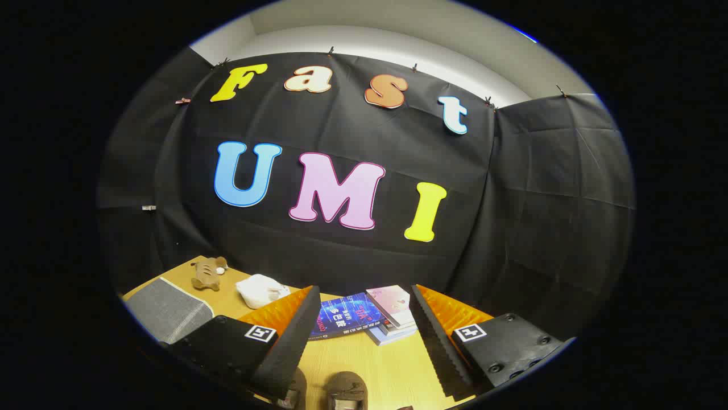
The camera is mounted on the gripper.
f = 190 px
Range to the blue book at (341, 322), in inches?
Answer:
The blue book at (341, 322) sits about 18.0 inches away.
What's the spatial distance between the blue book at (341, 322) and the crumpled white cloth at (260, 290), in inches?
Answer:
It's about 10.8 inches.
What is the distance between the camera and point (415, 329), in inches?
Answer:
Around 18.5 inches.
Farther one, the crumpled white cloth at (260, 290) or point (261, 135)?
Answer:
Point (261, 135) sits farther back.
Guess how far point (259, 152) is from the lens. Use inches.
Answer:
I'd say 26.1 inches.
Need depth of point (336, 205) from the camera. Use inches.
Answer:
Estimated at 29.5 inches.
Which one's further back, point (349, 338) or point (463, 281)?
Answer:
The more distant is point (463, 281).
